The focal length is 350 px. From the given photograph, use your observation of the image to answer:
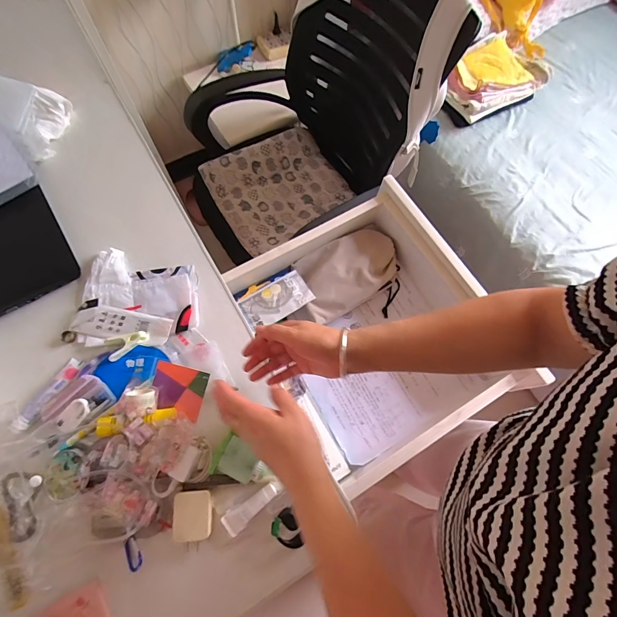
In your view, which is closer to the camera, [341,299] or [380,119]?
[341,299]

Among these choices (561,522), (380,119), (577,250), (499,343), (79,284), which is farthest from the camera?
(577,250)

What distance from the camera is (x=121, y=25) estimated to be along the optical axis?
999 mm

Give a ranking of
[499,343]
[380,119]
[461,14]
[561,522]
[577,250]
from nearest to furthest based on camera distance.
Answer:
[561,522]
[499,343]
[461,14]
[380,119]
[577,250]

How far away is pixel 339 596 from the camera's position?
0.278 m

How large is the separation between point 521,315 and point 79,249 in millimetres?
630

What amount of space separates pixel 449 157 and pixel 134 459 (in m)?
1.187

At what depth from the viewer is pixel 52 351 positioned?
1.714 ft

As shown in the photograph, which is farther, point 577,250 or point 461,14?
point 577,250

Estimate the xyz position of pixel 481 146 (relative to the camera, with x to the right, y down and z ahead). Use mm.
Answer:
(559, -524, 1120)

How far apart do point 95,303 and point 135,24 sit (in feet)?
3.183

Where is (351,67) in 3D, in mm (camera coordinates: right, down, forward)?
(112, -627, 906)

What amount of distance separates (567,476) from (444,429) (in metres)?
0.337

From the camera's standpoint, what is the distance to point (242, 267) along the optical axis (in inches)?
24.45

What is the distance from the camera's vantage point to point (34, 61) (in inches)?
23.06

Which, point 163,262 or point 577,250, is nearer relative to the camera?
point 163,262

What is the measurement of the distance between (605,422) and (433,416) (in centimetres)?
44.8

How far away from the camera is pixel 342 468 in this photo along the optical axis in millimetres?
586

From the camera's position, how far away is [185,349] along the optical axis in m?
0.533

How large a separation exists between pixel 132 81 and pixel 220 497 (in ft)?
4.176

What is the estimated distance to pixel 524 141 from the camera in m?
1.145

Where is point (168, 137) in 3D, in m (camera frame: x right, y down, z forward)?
(-0.540, -0.660, 1.341)

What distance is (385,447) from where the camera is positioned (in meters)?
0.606
